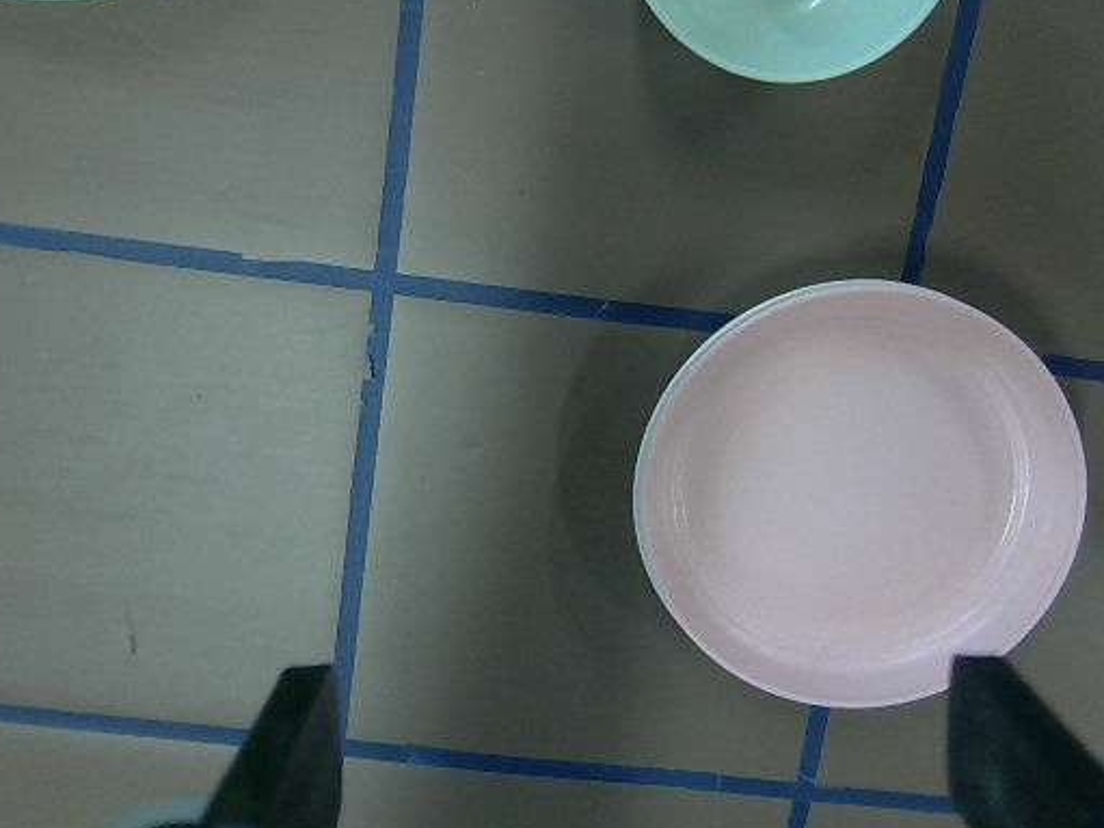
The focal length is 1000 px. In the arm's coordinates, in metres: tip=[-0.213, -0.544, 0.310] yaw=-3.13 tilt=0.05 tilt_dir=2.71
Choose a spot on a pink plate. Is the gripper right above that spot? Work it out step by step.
Pink plate: at (863, 465)
Spot straight below the gripper: (559, 357)
Error right in the picture ≈ 0.143 m
Error up in the picture ≈ -0.057 m
Picture right, in the arm's axes = (cos(yaw), sin(yaw)) = (cos(-3.13), sin(-3.13)) = (-1.000, -0.012)
Picture up, in the arm's axes = (-sin(yaw), cos(yaw)) = (0.012, -1.000)
Move = error right × picture right + error up × picture up = 0.143 × (-1.000, -0.012) + (-0.057) × (0.012, -1.000) = (-0.144, 0.055) m
New position = tip + move = (-0.213, -0.544) + (-0.144, 0.055) = (-0.357, -0.489) m
Distance to move = √((-0.144)² + 0.055²) = 0.154 m
Lined up (within 0.02 m)? 0.154 ≥ 0.02, so no
